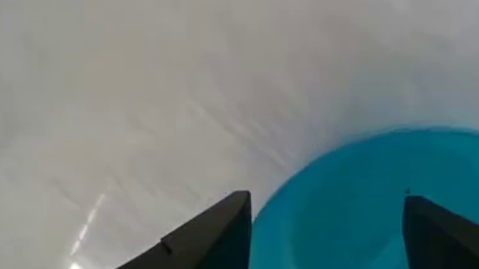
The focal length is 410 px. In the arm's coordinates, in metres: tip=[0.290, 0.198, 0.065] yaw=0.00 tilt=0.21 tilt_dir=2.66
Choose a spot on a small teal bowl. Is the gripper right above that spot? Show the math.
Small teal bowl: pixel (358, 246)
Where the gripper would land: (339, 163)
Offset right in the picture ≈ 0.008 m
Offset up in the picture ≈ -0.031 m
Picture right, in the arm's axes = (cos(yaw), sin(yaw)) = (cos(0.00), sin(0.00)) = (1.000, 0.000)
Picture up, in the arm's axes = (-sin(yaw), cos(yaw)) = (0.000, 1.000)
Move = offset right · picture right + offset up · picture up = 0.008 · (1.000, 0.000) + (-0.031) · (0.000, 1.000) = (0.008, -0.031) m
Goal = tip + move = (0.290, 0.198) + (0.008, -0.031) = (0.298, 0.167) m
Distance to move = √(0.008² + (-0.031)²) = 0.032 m
Lined up (within 0.02 m)? 0.032 ≥ 0.02, so no
